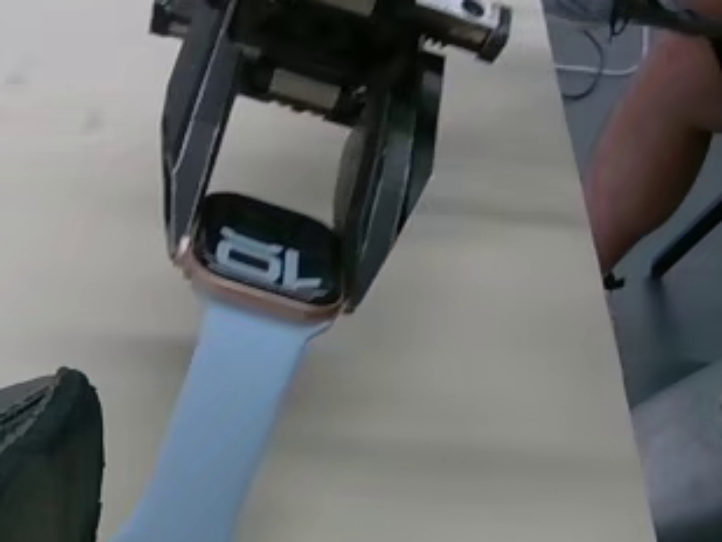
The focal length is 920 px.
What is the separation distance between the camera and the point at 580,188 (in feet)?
1.28

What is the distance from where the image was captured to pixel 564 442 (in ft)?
0.91

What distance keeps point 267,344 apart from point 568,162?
0.791ft

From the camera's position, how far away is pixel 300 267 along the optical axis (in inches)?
8.19

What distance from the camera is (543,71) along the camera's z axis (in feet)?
1.61

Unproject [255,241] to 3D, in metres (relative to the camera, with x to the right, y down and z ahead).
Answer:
(-0.024, -0.006, 0.208)

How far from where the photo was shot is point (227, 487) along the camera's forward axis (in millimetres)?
189

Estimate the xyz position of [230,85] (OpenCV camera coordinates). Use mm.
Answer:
(-31, -44, 220)

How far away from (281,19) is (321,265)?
0.07 metres

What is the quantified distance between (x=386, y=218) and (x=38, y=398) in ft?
0.45

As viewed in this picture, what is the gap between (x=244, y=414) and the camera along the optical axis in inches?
7.70

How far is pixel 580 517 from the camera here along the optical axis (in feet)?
0.84

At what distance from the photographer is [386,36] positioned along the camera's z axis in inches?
9.30

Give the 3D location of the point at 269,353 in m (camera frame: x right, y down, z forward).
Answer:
(-0.020, 0.018, 0.200)

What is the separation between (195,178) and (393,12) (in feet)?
0.21

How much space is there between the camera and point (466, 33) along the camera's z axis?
0.23 m
